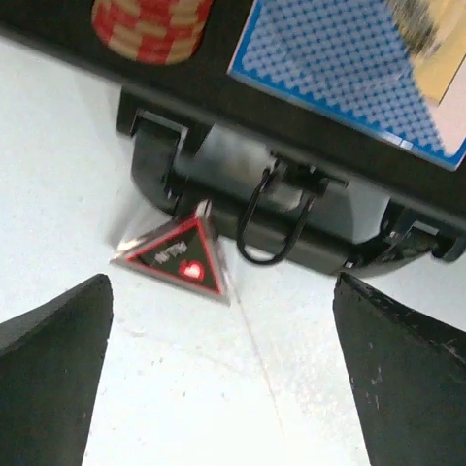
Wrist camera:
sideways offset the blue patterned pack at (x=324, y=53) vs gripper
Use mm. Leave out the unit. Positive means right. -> 34
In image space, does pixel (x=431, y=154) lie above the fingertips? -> yes
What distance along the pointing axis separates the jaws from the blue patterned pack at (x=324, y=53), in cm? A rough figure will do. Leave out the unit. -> 5
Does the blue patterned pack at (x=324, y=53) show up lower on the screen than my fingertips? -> no
